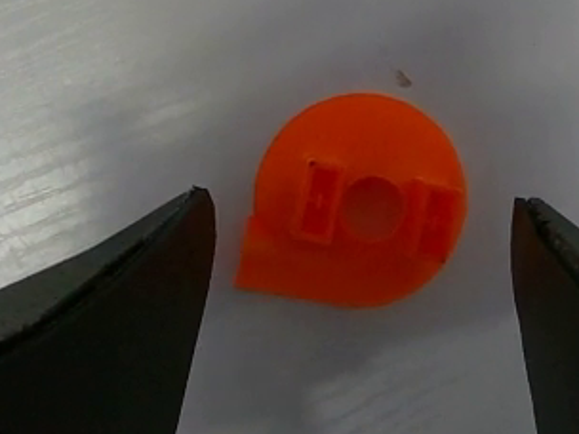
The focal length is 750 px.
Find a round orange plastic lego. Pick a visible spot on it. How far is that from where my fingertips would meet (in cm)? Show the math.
Where the fingertips would meet: at (360, 209), depth: about 14.9 cm
Round orange plastic lego: at (360, 202), depth: about 15.8 cm
Ahead = object depth - fingertip depth = 15.8 - 14.9 = 0.9 cm
Right of the fingertips: about 0.0 cm
Down from the fingertips: about 0.0 cm
Total distance = sqrt(ahead^2 + right^2 + down^2) = sqrt(0.9^2 + 0.0^2 + 0.0^2) = 0.9 cm
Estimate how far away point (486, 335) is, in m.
0.173
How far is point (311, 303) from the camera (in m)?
0.165
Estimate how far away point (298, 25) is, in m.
0.162
